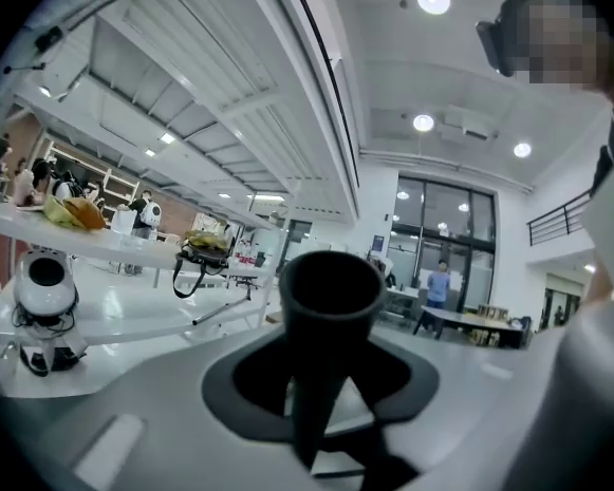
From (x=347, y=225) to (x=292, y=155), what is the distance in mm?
2898

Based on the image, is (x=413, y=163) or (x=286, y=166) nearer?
(x=286, y=166)

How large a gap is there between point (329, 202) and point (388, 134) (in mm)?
3289

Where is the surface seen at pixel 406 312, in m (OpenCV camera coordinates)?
(2.757, 1.892, 3.785)

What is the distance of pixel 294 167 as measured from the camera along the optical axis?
3.036 m

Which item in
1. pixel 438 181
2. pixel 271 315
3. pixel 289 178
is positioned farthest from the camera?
pixel 438 181

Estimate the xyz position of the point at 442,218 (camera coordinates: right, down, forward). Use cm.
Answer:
(426.4, -86.7, 400.0)

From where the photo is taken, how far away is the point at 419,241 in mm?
4178

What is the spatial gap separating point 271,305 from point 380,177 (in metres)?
5.078

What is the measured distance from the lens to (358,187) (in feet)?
16.180

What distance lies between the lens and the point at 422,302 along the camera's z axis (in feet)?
11.862

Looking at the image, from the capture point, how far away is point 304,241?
4914 millimetres

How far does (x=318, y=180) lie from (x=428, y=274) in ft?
13.420

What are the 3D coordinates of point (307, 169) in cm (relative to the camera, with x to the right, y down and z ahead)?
(-1.2, -153.0, 300.0)

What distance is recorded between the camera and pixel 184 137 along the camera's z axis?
0.975 meters

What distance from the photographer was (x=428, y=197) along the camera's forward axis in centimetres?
428.1

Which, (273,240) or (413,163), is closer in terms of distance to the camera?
(413,163)

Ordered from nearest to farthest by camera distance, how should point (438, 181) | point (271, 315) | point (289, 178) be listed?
1. point (271, 315)
2. point (289, 178)
3. point (438, 181)

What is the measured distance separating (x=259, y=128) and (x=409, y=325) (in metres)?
5.160

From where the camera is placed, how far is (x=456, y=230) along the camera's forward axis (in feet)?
12.272

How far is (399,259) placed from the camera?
433.8 cm

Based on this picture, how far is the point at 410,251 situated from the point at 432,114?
4149 mm

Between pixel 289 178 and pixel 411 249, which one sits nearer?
pixel 289 178
